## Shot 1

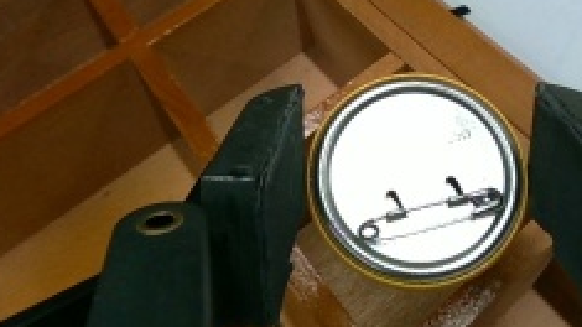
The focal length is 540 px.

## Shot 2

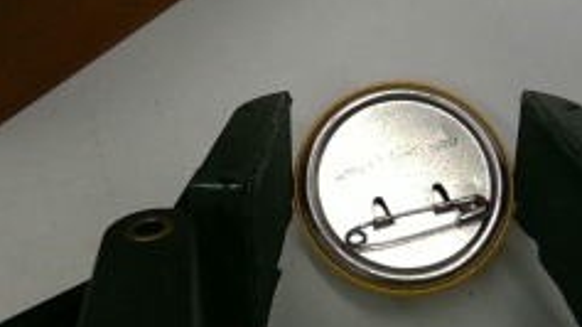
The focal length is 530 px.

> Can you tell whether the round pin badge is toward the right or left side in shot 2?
Right
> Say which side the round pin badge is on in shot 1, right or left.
Right
